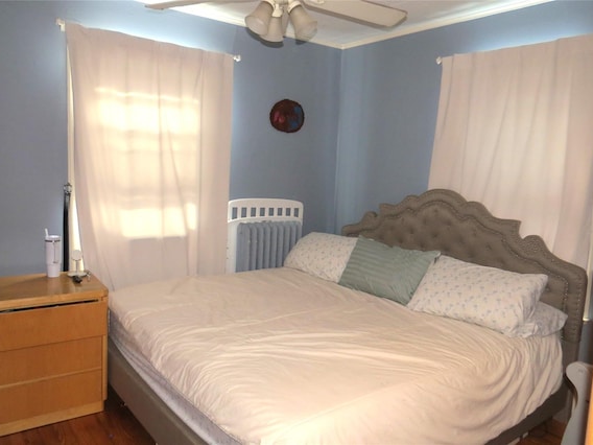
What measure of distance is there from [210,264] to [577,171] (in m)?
2.30

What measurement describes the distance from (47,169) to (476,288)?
2.45 meters

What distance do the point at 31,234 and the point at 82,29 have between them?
1198 millimetres

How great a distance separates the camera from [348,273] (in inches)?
120

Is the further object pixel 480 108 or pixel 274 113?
pixel 274 113

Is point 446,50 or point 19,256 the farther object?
point 446,50

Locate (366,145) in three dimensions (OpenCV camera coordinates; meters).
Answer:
(0.55, -0.60, 3.79)

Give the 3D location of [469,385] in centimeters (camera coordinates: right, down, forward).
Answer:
(68, 64, 192)

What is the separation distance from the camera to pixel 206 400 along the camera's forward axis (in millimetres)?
1688

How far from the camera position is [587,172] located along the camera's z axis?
8.27 ft

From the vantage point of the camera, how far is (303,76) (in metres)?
3.78

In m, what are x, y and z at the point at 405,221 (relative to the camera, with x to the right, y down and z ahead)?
(0.74, 0.00, 3.30)

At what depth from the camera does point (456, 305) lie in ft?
8.15

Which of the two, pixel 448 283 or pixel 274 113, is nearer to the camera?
pixel 448 283

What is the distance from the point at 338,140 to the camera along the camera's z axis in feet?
13.3

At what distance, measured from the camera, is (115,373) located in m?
2.43

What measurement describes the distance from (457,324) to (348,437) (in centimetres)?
111

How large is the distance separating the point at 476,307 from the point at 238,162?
193 cm

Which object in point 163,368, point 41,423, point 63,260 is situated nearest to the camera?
point 163,368

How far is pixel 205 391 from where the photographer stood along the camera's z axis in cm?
171

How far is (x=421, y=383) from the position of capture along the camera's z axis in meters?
1.78

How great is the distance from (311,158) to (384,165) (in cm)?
62

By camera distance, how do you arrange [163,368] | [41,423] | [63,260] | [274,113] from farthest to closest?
[274,113]
[63,260]
[41,423]
[163,368]
